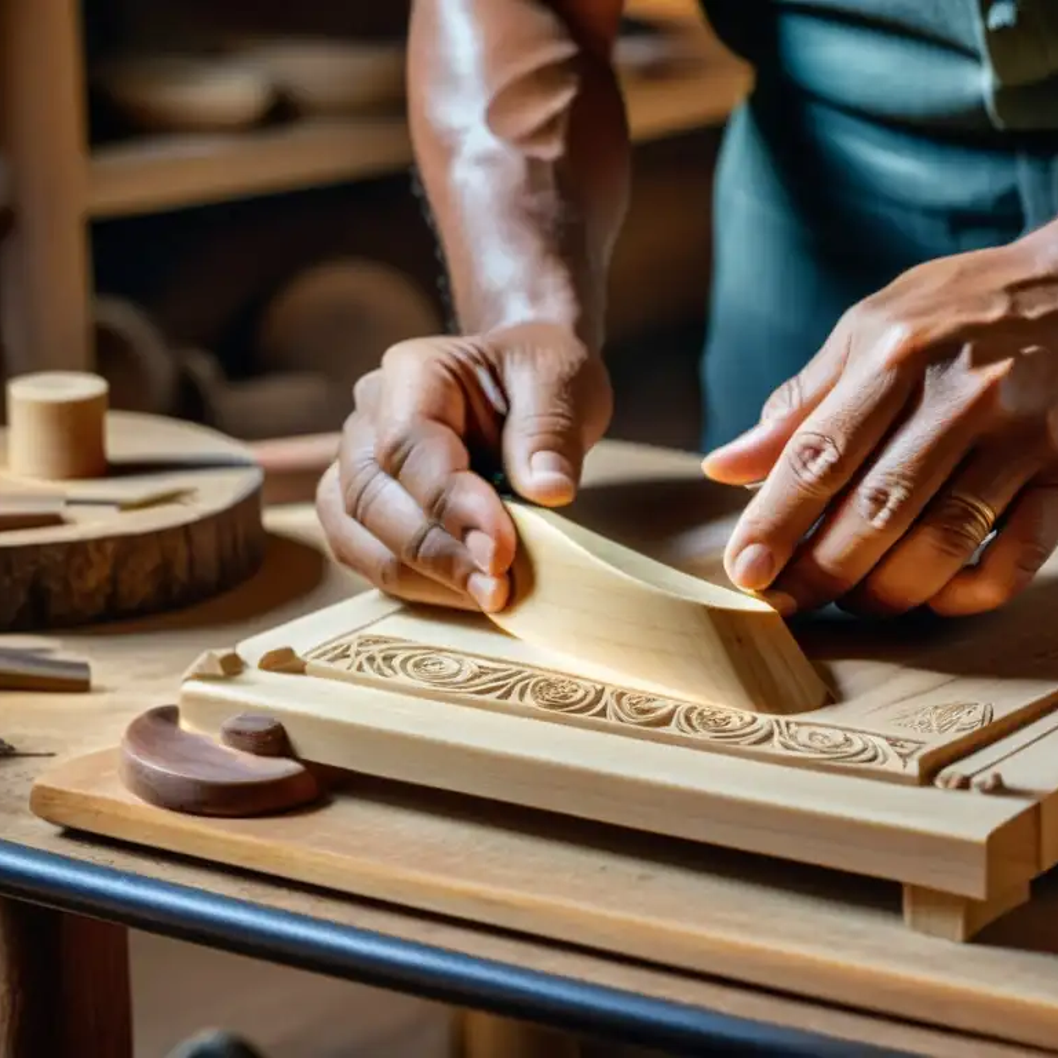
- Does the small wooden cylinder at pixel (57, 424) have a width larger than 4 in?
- no
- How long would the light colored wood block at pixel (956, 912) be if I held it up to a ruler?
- roughly 1.6 in
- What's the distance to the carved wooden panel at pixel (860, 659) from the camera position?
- roughly 48.4 in
